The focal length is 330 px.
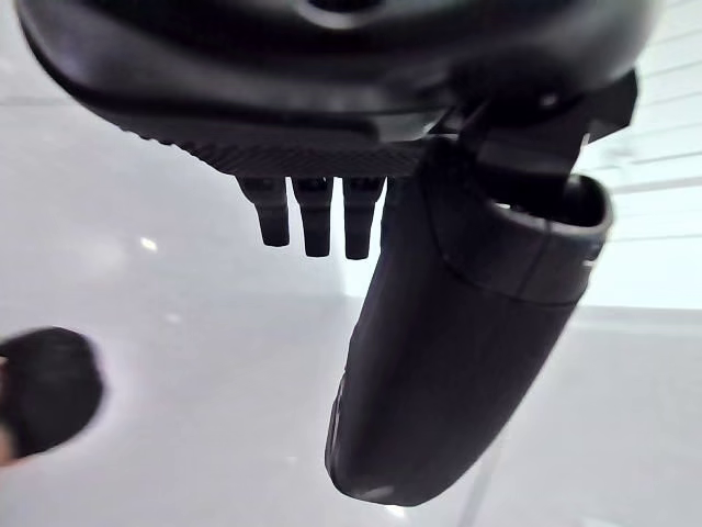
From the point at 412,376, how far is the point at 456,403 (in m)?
0.01

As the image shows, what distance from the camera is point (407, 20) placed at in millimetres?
37

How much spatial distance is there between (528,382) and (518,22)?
0.194 feet

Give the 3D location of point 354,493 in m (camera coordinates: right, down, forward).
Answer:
(-0.004, 0.070, 0.108)

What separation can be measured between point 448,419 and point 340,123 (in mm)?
61

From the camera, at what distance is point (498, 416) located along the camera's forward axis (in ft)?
0.23

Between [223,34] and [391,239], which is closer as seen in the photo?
[223,34]

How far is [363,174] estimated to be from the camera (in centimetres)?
7.4

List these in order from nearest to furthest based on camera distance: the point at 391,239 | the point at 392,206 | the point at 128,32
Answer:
1. the point at 128,32
2. the point at 391,239
3. the point at 392,206

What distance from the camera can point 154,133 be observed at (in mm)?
50

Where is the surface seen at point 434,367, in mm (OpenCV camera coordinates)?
(13, 17, 63)

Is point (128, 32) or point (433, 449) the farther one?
point (433, 449)

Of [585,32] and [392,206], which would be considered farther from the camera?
[392,206]

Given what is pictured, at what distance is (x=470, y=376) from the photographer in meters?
0.06

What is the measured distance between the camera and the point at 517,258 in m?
0.05

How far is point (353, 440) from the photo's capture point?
0.08 m

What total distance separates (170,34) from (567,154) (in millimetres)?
51

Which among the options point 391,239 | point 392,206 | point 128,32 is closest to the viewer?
point 128,32

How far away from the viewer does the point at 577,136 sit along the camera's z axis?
0.147ft

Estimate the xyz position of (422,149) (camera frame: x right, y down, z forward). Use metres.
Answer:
(0.010, -0.023, 0.060)

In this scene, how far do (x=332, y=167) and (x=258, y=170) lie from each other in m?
0.01

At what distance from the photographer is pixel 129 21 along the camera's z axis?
0.116 feet
